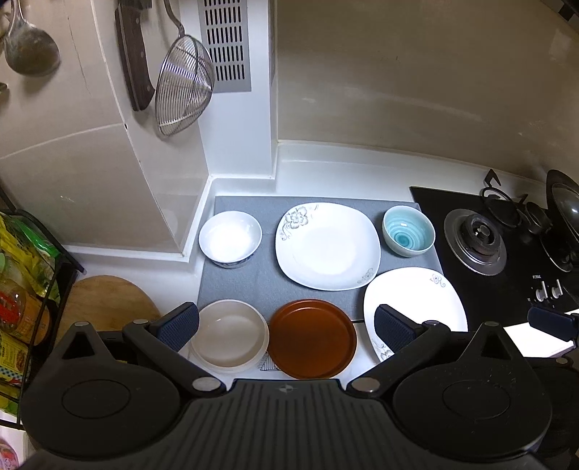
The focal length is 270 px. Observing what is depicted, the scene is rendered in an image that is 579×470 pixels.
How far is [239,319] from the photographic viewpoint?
441mm

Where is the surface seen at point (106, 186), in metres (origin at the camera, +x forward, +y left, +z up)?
(0.326, 0.261, 0.084)

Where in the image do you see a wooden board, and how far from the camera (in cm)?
(105,304), 44.5 cm

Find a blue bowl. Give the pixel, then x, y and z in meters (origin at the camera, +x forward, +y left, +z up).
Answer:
[408,236], at (0.558, -0.269, 0.018)

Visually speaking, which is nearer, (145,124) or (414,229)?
(145,124)

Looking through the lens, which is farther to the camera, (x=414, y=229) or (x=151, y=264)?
(x=414, y=229)

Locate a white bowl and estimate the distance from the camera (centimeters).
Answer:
(230, 239), 51.0 centimeters

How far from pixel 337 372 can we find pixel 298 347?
7.6 cm

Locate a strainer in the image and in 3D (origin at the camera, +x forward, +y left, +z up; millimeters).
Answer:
(183, 87), at (292, 134, 204)

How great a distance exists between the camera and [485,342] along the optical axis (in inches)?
2.83

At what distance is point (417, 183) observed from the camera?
26.33 inches

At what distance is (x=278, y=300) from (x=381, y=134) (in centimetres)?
49.3

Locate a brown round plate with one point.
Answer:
(312, 338)

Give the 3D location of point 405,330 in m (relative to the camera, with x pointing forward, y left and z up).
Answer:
(0.107, -0.052, -0.038)

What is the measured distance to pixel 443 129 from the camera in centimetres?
59.6

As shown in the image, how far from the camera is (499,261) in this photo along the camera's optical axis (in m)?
0.52

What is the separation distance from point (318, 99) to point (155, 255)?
1.611 feet

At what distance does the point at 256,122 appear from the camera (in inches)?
18.92

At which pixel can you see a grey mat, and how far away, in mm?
(250, 282), 492 mm

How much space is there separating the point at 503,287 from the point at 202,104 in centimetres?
71.7

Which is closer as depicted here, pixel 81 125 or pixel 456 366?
pixel 456 366

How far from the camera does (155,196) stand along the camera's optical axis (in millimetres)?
350

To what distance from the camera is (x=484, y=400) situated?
4.5 centimetres
